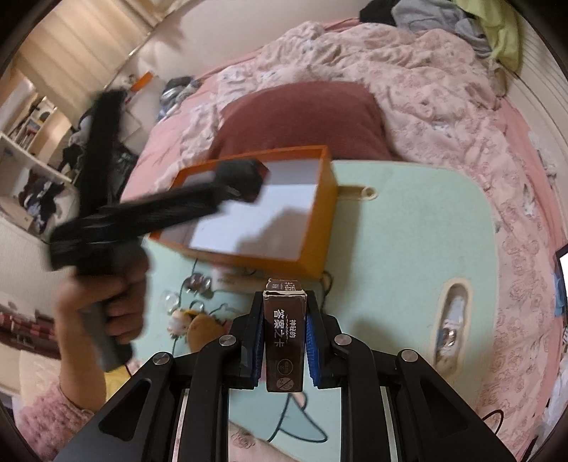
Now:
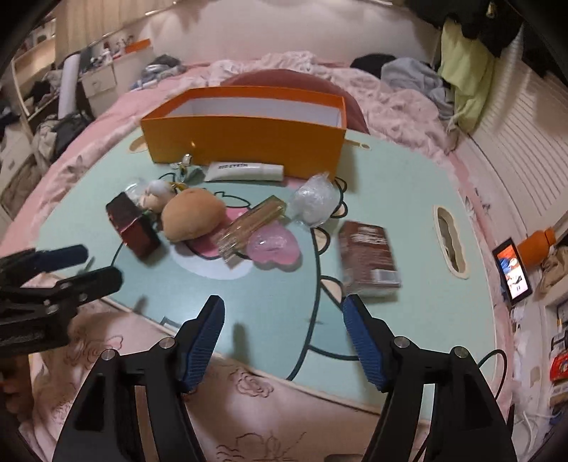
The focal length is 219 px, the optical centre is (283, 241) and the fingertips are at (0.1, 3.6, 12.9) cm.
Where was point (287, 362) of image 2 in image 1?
[265, 433]
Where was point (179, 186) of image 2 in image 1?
[190, 313]
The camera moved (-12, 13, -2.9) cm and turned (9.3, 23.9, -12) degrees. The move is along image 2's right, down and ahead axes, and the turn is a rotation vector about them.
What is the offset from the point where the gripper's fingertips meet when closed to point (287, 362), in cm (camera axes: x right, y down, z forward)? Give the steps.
Same point in image 1: (265, 433)
Lens distortion: too large to triangulate
Depth by eye ≈ 12.7 cm
Right of the camera ≈ 0.2 cm
Down from the camera ≈ 7.9 cm
Offset = (right, down, depth) - fingertips = (0.2, 7.9, 12.7) - (0.1, 3.6, 12.9) = (0.1, 4.3, -0.2) cm
Would closing now pinch that exact spot? no
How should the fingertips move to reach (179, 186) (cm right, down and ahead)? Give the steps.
Same point in image 1: (190, 313)
Lens distortion: significant, but it mostly cancels in the depth
Without the rotation = (190, 313) rotated by (-9.3, -23.9, 12) degrees = (6, 349)
Disparity in x = 6 - 179 = -173 px
Pixels from centre = 6 - 283 = -277 px
Depth = (focal length × move right - pixels from centre × move ahead) / disparity = (219 × (-12) - (-277) × (-2.9)) / (-173) = (-2628 - 803.3) / (-173) = -3431.3 / (-173) = 19.8 cm
Right of the camera ≈ -10.5 cm
Down from the camera ≈ -5.6 cm
Offset = (right, down, depth) - fingertips = (-10.5, -5.6, 19.8) - (0.1, 3.6, 12.9) = (-10.6, -9.2, 6.9) cm
Would closing now pinch that exact spot? no
